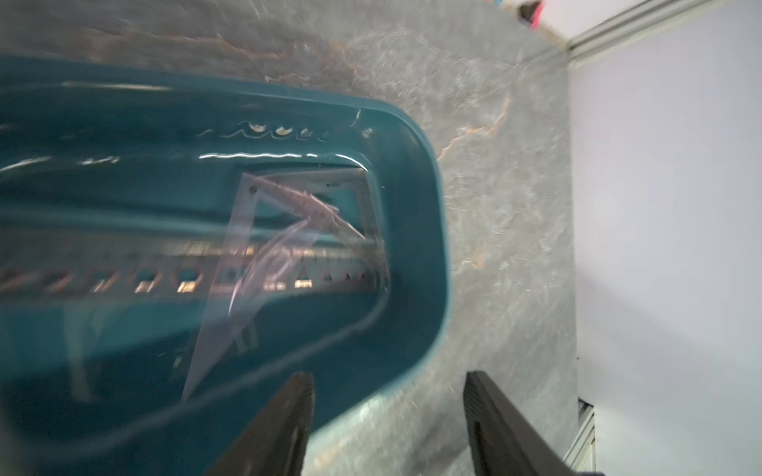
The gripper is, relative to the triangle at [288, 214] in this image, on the right.
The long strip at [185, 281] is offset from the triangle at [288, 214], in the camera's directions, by 4.9 centimetres left, 3.8 centimetres down and 3.0 centimetres back.
